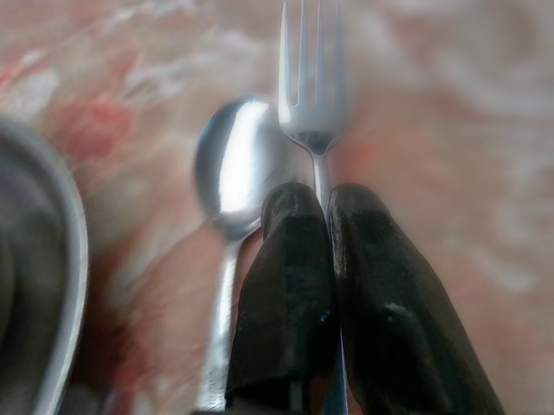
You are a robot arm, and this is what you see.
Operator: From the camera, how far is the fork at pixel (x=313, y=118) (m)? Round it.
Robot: Roughly 0.14 meters.
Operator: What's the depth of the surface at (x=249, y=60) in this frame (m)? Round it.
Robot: Roughly 0.19 meters.
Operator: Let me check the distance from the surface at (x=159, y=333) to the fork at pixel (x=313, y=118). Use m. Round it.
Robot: Roughly 0.10 meters.
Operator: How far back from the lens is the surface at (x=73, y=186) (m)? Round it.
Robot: Roughly 0.12 meters.
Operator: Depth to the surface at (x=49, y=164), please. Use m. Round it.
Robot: Roughly 0.12 meters.
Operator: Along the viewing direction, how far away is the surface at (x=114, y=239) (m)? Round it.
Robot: Roughly 0.15 meters.
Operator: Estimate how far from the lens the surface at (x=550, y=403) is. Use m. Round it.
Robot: Roughly 0.10 meters.
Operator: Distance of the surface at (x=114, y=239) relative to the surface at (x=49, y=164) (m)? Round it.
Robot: Roughly 0.04 meters.
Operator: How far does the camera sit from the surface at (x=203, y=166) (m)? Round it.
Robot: Roughly 0.14 meters.
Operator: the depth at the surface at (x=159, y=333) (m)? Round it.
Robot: Roughly 0.12 meters.
